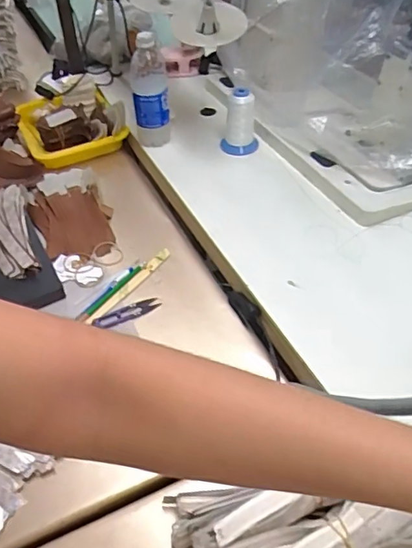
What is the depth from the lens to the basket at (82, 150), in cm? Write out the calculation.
Edge pixels: (32, 158), (127, 126)
Actual span across the view ≈ 21.1 cm
Apparent span = √((127 - 32)² + (158 - 126)²) = 100 px
Focal length ≈ 510 px
Distance from the camera = focal length · actual span / apparent span = 510 · 21.1 / 100 = 107.6 cm
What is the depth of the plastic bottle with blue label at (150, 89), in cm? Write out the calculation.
Edge pixels: (144, 31), (154, 147)
Actual span across the view ≈ 21.6 cm
Apparent span = √((154 - 144)² + (147 - 31)²) = 116 px
Distance from the camera = focal length · actual span / apparent span = 510 · 21.6 / 116 = 95.0 cm
